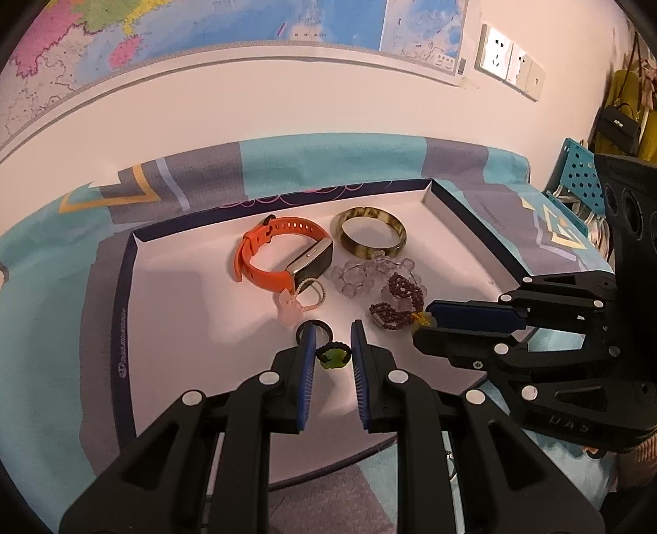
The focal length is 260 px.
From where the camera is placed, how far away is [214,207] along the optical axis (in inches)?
7.12

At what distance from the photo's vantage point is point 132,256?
5.94 inches

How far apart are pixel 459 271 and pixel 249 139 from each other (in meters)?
0.250

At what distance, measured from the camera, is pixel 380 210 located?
9.12 inches

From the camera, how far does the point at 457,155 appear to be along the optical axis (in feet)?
1.142

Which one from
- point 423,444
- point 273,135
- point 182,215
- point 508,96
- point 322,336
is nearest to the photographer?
point 423,444

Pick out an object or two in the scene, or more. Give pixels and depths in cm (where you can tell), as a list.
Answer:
- small green ring (333, 357)
- black ring (313, 330)
- white tray (172, 328): 14.1 cm

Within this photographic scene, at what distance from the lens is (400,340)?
0.156m

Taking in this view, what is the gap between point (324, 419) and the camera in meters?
0.120

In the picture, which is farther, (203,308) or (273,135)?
(273,135)

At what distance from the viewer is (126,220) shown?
8.62 inches

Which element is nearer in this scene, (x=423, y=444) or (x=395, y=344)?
(x=423, y=444)

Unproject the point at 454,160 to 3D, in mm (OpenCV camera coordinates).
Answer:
(204, -173, 351)

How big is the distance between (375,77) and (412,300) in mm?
260

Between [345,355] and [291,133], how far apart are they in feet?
0.805

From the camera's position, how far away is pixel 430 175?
352 millimetres

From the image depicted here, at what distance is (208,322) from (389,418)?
0.417ft

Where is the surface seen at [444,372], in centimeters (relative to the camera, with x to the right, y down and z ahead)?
(7.5, 6.8, 14.1)
